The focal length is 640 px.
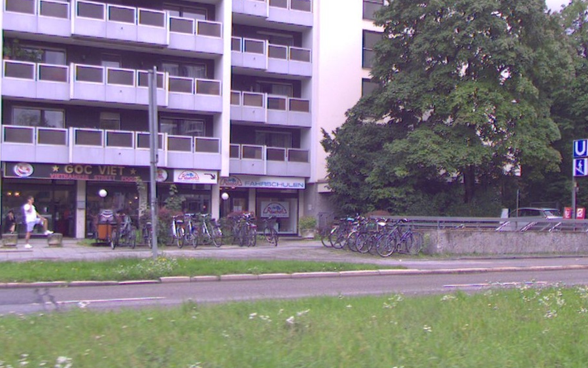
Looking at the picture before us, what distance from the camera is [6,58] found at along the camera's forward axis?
94.2 feet

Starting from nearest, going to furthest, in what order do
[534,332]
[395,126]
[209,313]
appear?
[534,332] → [209,313] → [395,126]

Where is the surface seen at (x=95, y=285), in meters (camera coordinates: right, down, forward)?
(-3.80, 1.86, 12.18)

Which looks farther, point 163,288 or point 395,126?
point 395,126

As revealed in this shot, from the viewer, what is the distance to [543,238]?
22.2 metres

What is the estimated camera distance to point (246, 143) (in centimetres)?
3554

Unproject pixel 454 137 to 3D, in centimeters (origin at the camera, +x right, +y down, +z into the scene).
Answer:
(710, -198, 2876)

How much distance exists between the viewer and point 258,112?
35658 millimetres

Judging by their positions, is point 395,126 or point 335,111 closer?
point 395,126

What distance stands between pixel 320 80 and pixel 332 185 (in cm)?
799

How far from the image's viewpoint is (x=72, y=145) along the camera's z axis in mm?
29089

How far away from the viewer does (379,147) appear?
102 feet

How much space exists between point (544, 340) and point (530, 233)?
1707cm

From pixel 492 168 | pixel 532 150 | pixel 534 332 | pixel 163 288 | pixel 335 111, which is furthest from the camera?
pixel 335 111

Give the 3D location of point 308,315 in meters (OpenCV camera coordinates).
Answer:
(0.16, 1.39, 7.04)

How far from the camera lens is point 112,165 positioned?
30.5m

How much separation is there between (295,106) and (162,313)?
3087cm

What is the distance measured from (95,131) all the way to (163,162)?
10.9ft

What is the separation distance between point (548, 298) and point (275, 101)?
29.1 meters

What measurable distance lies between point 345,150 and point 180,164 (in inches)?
323

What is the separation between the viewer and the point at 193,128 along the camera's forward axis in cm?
3402

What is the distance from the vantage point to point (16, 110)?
30.6 m

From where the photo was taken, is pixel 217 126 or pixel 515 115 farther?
pixel 217 126
